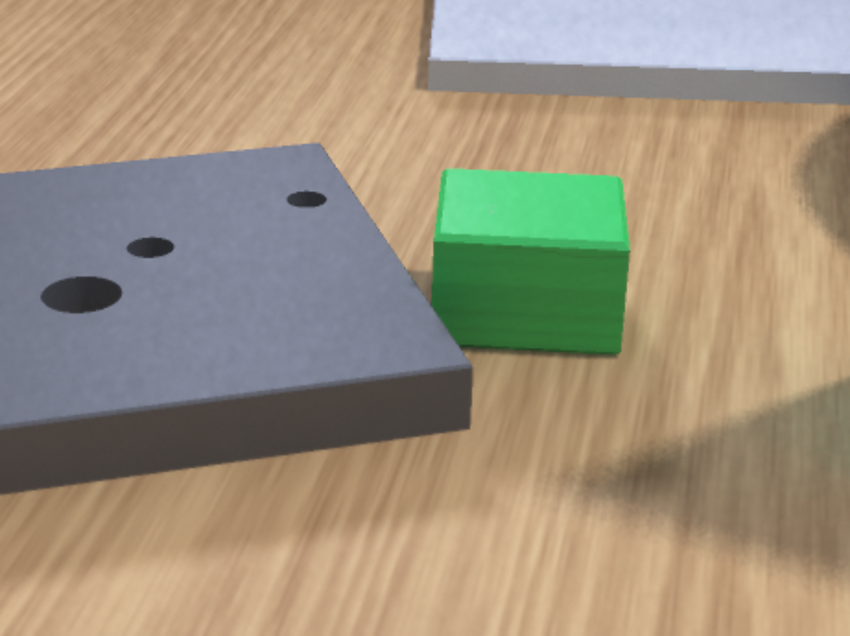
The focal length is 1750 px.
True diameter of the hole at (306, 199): 8 millimeters
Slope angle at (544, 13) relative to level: 0°
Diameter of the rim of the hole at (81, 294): 14 millimeters
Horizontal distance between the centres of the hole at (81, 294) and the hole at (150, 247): 21 millimeters
